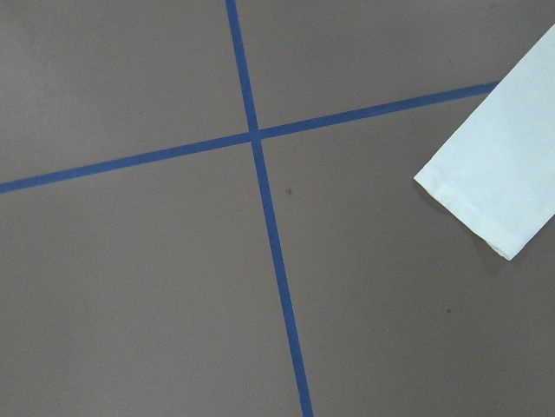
1. How far is the spot at pixel x=100, y=188 from where the picture was taken? Tell me briefly.
I'd say 41.3 centimetres.
2. Could you check if the spot at pixel x=496, y=262 is closer to the camera than 70 centimetres? True or false?
True
3. distance from camera to the spot at pixel x=492, y=213? Tell me briefly.
Maybe 39.0 centimetres.
4. Guess how far the spot at pixel x=336, y=93 is from the lens. Tell me briefly.
Depth: 40.6 centimetres.
